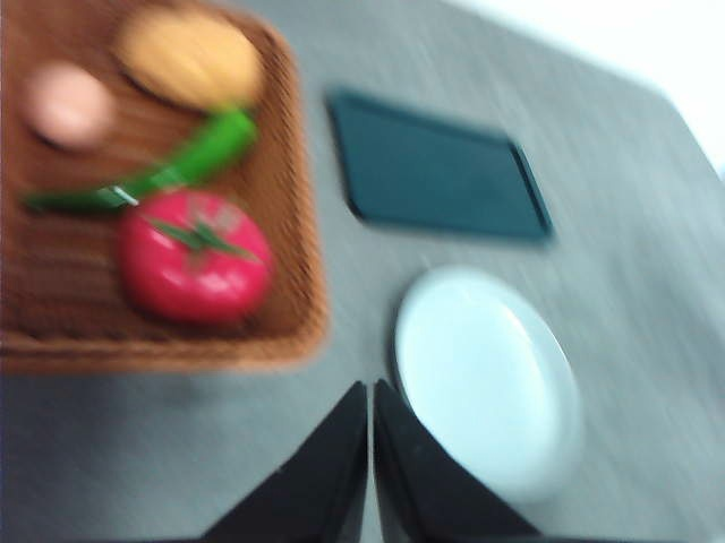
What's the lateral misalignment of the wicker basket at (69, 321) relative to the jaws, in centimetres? 16.9cm to the left
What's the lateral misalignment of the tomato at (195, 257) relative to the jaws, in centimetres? 9.3cm to the left
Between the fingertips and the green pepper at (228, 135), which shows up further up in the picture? The green pepper at (228, 135)
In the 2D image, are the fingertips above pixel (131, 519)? Yes
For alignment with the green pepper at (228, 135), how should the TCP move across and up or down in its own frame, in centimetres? 10.2cm to the left; 3.4cm up
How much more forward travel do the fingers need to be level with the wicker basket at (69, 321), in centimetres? About 15.5cm
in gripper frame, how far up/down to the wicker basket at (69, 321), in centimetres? 5.6cm down
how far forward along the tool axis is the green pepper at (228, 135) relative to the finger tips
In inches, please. About 10.6in
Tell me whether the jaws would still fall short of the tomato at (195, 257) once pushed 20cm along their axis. No
